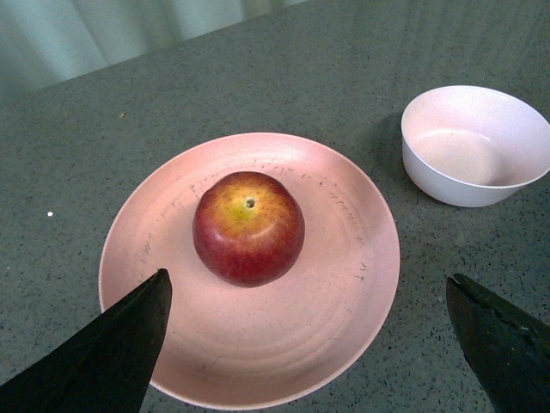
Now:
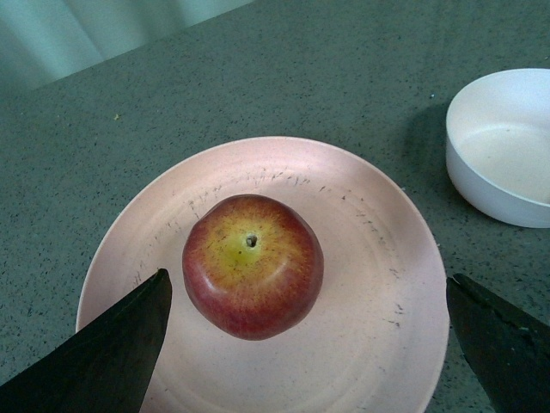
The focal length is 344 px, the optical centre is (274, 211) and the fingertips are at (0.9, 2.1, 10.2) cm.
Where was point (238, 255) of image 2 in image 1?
[240, 214]
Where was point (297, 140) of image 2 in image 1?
[283, 136]
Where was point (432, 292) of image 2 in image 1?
[388, 252]
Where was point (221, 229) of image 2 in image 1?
[227, 193]
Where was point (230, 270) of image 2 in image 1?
[234, 223]
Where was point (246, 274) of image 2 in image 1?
[247, 225]
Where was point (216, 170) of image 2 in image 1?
[214, 160]
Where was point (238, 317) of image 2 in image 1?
[239, 261]
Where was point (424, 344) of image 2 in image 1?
[380, 290]
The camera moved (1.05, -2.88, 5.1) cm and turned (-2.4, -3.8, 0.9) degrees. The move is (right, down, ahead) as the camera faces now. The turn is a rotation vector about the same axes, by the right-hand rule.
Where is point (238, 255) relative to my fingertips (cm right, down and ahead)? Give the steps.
Match in image 1: (240, 214)
Lens distortion: small
Corrected for the turn = (240, 214) rotated by (2.4, 3.8, -0.9) degrees = (263, 200)
Disparity in y = 200 - 255 = -55 px
Pixels from centre = 200 - 211 = -11 px
Depth = (focal length · move down - pixels from centre · move ahead) / disparity = (344 · (-2.88) - (-11) · 5.1) / (-55) = (-990.72 - (-56.1)) / (-55) = -934.62 / (-55) = 17.0 cm
Right of the camera = (x - centre x) · depth / focal length = (238 - 274) · 17.0 / 344 = -1.8 cm
Down from the camera = (y - centre y) · depth / focal length = (255 - 211) · 17.0 / 344 = 2.2 cm
From the fingertips = (right, down, depth) - fingertips = (-1.8, 2.2, 17.0) - (0.9, 2.1, 10.2) = (-2.7, 0.1, 6.8) cm
Between the fingers? no
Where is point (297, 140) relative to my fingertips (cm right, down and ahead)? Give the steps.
Match in image 1: (283, 136)
Lens distortion: small
Corrected for the turn = (283, 136) rotated by (2.4, 3.8, -0.9) degrees = (305, 120)
Disparity in y = 120 - 140 = -20 px
Pixels from centre = 120 - 211 = -91 px
Depth = (focal length · move down - pixels from centre · move ahead) / disparity = (344 · (-2.88) - (-91) · 5.1) / (-20) = (-990.72 - (-464.1)) / (-20) = -526.62 / (-20) = 26.3 cm
Right of the camera = (x - centre x) · depth / focal length = (297 - 274) · 26.3 / 344 = 1.8 cm
Down from the camera = (y - centre y) · depth / focal length = (140 - 211) · 26.3 / 344 = -5.4 cm
From the fingertips = (right, down, depth) - fingertips = (1.8, -5.4, 26.3) - (0.9, 2.1, 10.2) = (0.9, -7.5, 16.1) cm
Between the fingers? no
